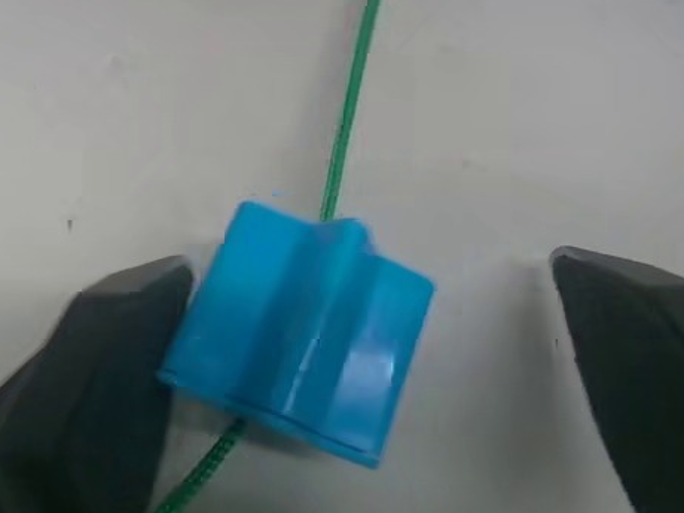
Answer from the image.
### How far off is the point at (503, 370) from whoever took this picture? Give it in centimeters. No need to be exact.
Approx. 10 cm.

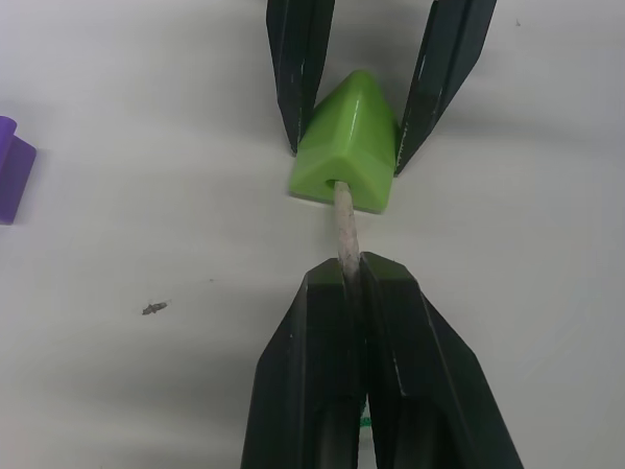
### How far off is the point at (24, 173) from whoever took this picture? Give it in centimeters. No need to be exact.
Approx. 14 cm.

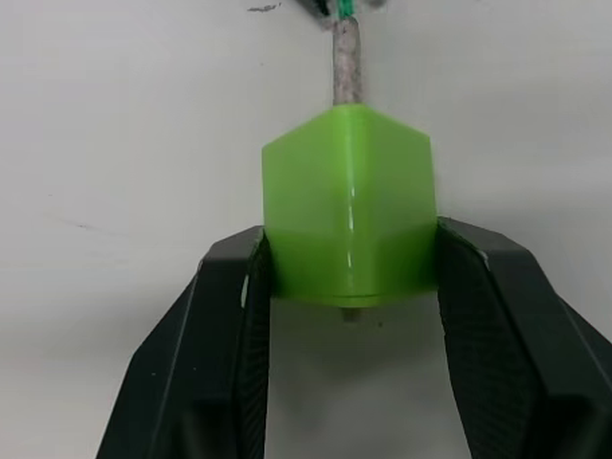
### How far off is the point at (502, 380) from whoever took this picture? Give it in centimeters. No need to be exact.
Approx. 7 cm.

